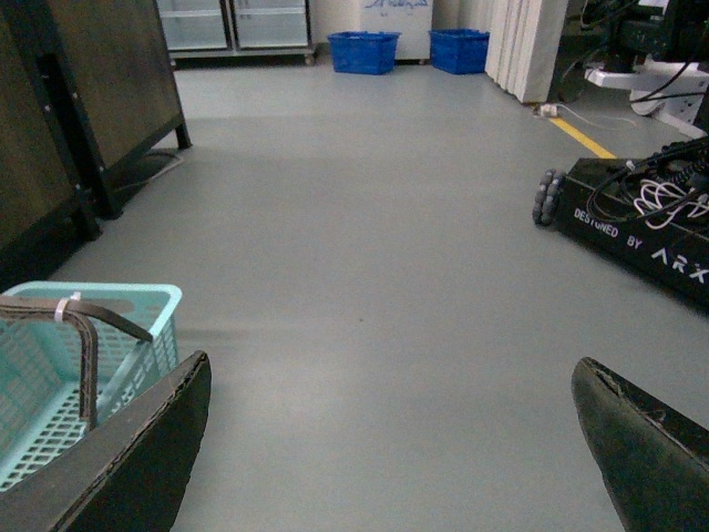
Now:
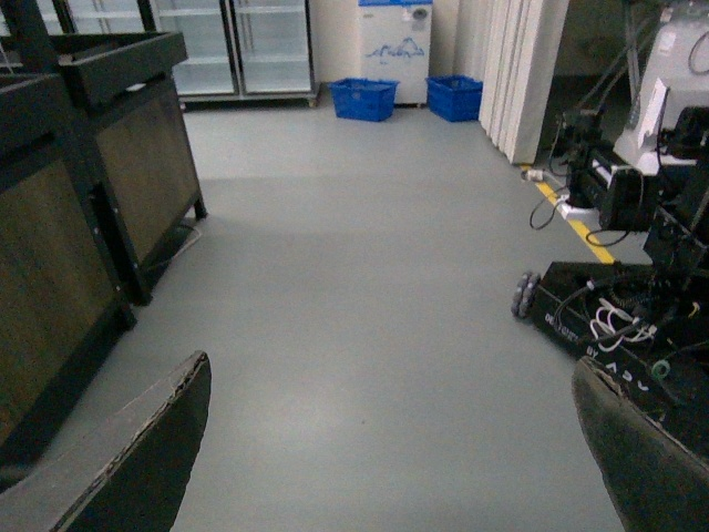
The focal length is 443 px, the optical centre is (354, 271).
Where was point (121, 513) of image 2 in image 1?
on the gripper
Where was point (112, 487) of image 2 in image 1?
on the gripper
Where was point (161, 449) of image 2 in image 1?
on the gripper
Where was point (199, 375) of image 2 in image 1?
on the gripper
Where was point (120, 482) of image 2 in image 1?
on the gripper
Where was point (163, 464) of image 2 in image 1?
on the gripper
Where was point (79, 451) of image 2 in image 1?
on the gripper
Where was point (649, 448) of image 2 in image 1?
on the gripper
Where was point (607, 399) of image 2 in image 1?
on the gripper
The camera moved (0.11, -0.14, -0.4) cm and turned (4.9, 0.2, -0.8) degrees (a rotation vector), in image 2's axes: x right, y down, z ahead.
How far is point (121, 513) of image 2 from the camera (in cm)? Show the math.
Same point in image 1: it moves with the camera, so can't triangulate
Depth ≈ 6.9 cm
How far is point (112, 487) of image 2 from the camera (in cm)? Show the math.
Same point in image 1: it moves with the camera, so can't triangulate
Depth ≈ 6.6 cm
